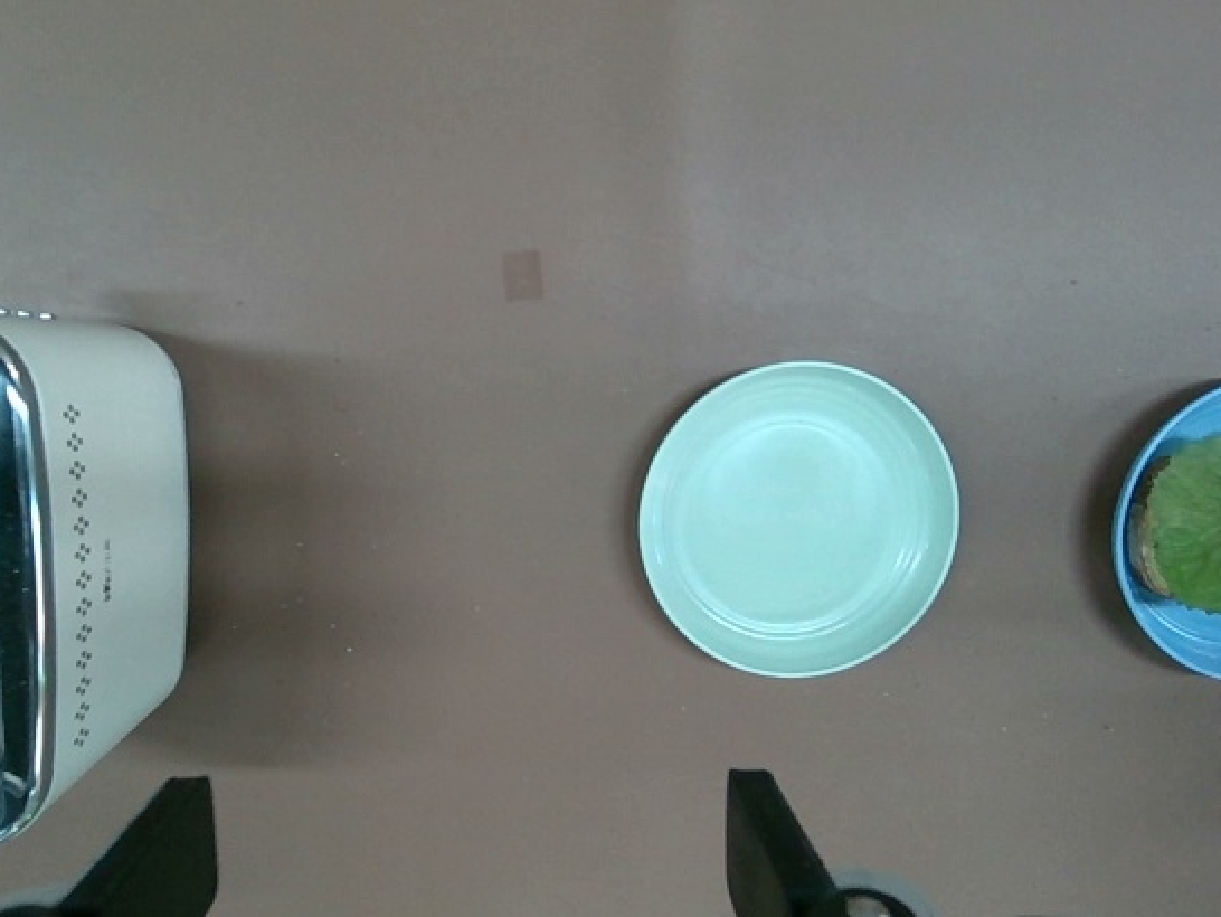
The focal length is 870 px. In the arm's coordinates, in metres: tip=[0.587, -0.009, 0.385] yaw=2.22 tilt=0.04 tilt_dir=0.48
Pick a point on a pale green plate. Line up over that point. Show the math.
Pale green plate: at (799, 520)
Going straight down, the gripper lands at: (518, 484)
Error right in the image ~ 0.178 m
Error up in the image ~ -0.025 m
Image right, in the arm's axes = (cos(yaw), sin(yaw)) = (cos(2.22), sin(2.22)) = (-0.605, 0.797)
Image up, in the arm's axes = (-sin(yaw), cos(yaw)) = (-0.797, -0.605)
Move = error right * image right + error up * image up = 0.178 * (-0.605, 0.797) + (-0.025) * (-0.797, -0.605) = (-0.088, 0.157) m
Goal = tip + move = (0.587, -0.009) + (-0.088, 0.157) = (0.499, 0.148) m
Length of the move = sqrt((-0.088)**2 + 0.157**2) = 0.180 m
Lined up before moving (within 0.02 m)? 0.180 >= 0.02, so no
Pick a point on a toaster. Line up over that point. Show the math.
Toaster: at (77, 569)
Going straight down, the gripper lands at: (518, 484)
Error right in the image ~ -0.204 m
Error up in the image ~ -0.014 m
Image right, in the arm's axes = (cos(yaw), sin(yaw)) = (cos(2.22), sin(2.22)) = (-0.605, 0.797)
Image up, in the arm's axes = (-sin(yaw), cos(yaw)) = (-0.797, -0.605)
Move = error right * image right + error up * image up = -0.204 * (-0.605, 0.797) + (-0.014) * (-0.797, -0.605) = (0.135, -0.154) m
Goal = tip + move = (0.587, -0.009) + (0.135, -0.154) = (0.722, -0.163) m
Length of the move = sqrt(0.135**2 + (-0.154)**2) = 0.205 m
Lined up before moving (within 0.02 m)? 0.205 >= 0.02, so no
